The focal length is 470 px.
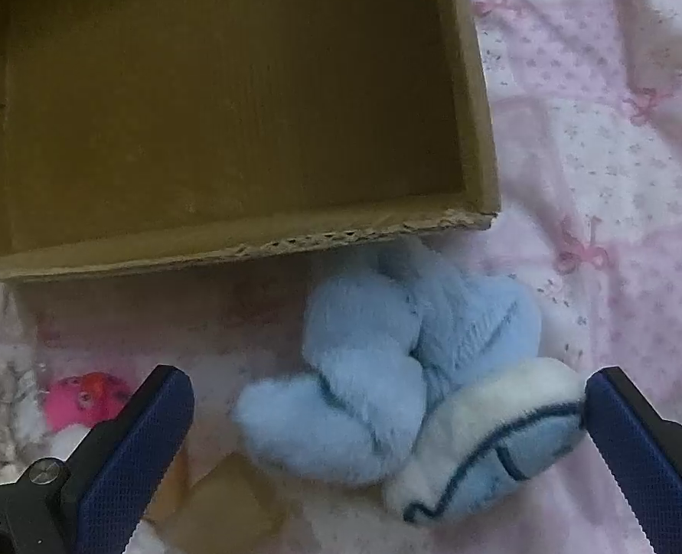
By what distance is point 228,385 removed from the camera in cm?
18.5

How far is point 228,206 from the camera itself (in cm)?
20.1

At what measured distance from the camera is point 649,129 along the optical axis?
6.36 inches

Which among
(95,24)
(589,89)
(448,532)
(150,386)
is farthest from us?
(95,24)

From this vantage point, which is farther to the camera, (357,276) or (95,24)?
(95,24)

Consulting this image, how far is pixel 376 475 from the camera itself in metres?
0.112

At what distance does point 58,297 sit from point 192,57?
0.465ft

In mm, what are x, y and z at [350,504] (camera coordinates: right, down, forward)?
(2, 83, 157)

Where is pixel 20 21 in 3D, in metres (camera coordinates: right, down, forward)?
(-0.220, -0.160, 0.224)

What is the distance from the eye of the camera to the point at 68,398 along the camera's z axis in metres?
0.170

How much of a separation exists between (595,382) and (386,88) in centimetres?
13.5

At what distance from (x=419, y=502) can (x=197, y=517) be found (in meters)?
0.102

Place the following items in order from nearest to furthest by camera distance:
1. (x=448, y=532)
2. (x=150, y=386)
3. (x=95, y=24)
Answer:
(x=150, y=386) < (x=448, y=532) < (x=95, y=24)

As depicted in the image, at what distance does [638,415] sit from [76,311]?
0.786 feet

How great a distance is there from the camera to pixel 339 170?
0.611 ft

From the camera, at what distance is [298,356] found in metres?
0.177

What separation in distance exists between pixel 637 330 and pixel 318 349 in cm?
11.1

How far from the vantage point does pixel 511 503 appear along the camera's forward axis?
0.135 metres

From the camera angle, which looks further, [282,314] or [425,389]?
[282,314]

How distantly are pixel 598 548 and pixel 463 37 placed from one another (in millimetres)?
161

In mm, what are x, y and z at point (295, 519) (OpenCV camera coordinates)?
(-19, 93, 163)

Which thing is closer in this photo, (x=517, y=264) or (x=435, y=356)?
(x=435, y=356)

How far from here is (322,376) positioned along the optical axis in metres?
0.111
